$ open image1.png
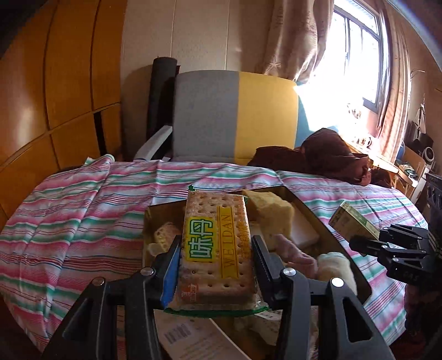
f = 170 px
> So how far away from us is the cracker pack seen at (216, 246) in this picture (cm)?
10.4
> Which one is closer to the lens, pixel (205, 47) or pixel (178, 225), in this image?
pixel (178, 225)
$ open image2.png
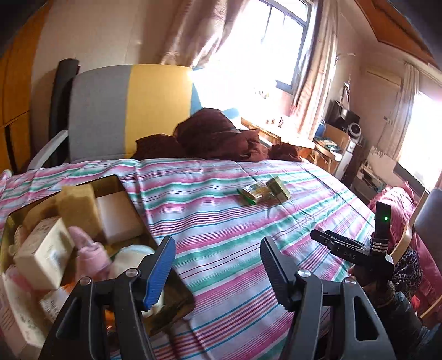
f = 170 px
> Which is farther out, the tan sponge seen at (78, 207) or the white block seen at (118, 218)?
white block
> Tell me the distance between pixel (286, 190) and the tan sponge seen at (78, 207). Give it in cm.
44.7
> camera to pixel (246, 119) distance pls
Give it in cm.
133.7
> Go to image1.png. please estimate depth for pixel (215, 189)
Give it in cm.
39.5
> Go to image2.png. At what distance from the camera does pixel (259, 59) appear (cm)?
121.0
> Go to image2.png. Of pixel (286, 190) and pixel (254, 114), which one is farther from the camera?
pixel (254, 114)
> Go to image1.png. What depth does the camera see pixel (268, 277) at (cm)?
7.5
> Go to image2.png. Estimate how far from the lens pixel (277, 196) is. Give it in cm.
42.2
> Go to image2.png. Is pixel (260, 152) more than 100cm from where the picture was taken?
No.
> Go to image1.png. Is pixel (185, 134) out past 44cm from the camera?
Yes.
